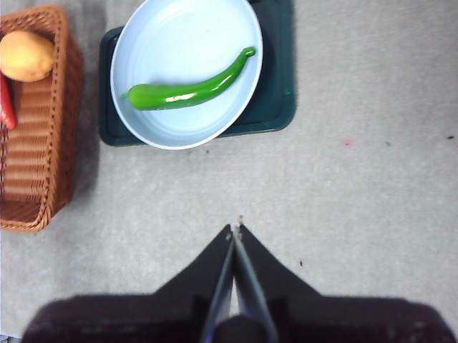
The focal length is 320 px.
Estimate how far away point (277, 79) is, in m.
0.360
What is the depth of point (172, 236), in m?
0.398
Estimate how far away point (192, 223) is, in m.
0.390
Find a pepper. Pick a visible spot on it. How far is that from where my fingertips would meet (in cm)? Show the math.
Where the fingertips would meet: pixel (234, 232), depth ≈ 13.4 cm
Pepper: pixel (187, 92), depth ≈ 36.6 cm
Forward = object depth − fingertip depth = 36.6 − 13.4 = 23.2 cm
Right of the fingertips ≈ -5.3 cm
Down from the fingertips ≈ -11.5 cm
Total distance = √(forward² + right² + down²) = √(23.2² + (-5.3)² + (-11.5)²) = 26.4 cm
